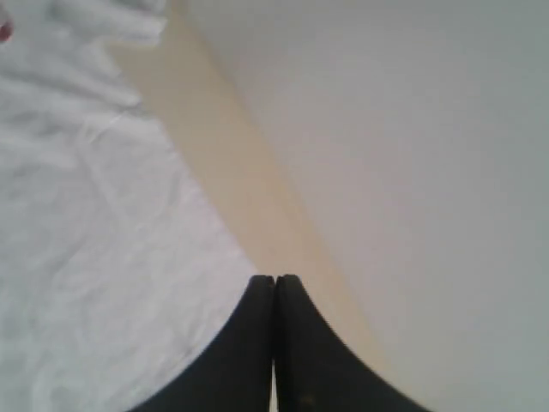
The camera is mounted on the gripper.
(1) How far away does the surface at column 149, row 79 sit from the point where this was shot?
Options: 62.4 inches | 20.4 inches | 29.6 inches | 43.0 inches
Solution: 20.4 inches
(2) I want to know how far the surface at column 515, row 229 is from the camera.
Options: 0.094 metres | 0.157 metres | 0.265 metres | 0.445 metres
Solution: 0.445 metres
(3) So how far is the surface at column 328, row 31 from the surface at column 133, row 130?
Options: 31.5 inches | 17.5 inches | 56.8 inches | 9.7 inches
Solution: 9.7 inches
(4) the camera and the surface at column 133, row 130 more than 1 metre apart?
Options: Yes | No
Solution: No
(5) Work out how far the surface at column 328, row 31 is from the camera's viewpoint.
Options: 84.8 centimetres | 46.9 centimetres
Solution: 46.9 centimetres
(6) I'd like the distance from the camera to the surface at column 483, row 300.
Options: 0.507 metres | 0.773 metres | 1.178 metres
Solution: 0.507 metres
